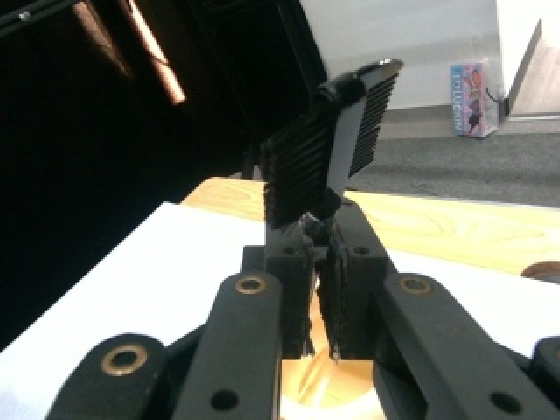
| the printed carton near [471, 97] distance from lens | 1324 millimeters |
| depth reading for the spot at [55, 272] | 1101 millimeters |
| closest between the spot at [91, 16] and the spot at [133, 256] | The spot at [133, 256] |
| the spot at [352, 67] distance from lens | 1597 millimeters |
| depth at the spot at [28, 140] | 1012 millimeters |
| the spot at [132, 195] camera distance | 1262 millimeters |
| distance camera to the spot at [389, 116] | 1628 millimeters |
